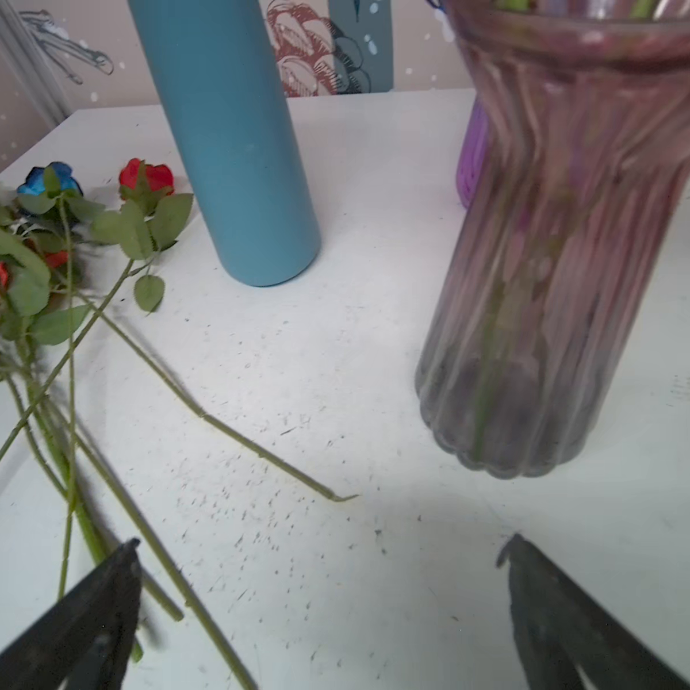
**Question:** If a push sent the teal cylinder vase located at (207, 44) sliding toward the pink vase located at (613, 99), which direction would it head from the camera's viewpoint, left or right?
**Answer:** Right

**Question:** With depth measured from the camera, does `depth(the pink vase located at (613, 99)) < depth(the teal cylinder vase located at (207, 44))` hold?
**Answer:** Yes

**Question:** Imagine wiping the image blank with a sideways stroke beginning at the left border. Does the pink vase located at (613, 99) vanish ahead of the centre point?
**Answer:** No

**Question:** Does the teal cylinder vase located at (207, 44) appear somewhere other than right of the photo's centre?
**Answer:** Yes

**Question:** If a robot cleared objects in order of distance from the camera, nearest first, would the pink vase located at (613, 99) be cleared before the teal cylinder vase located at (207, 44)?
**Answer:** Yes

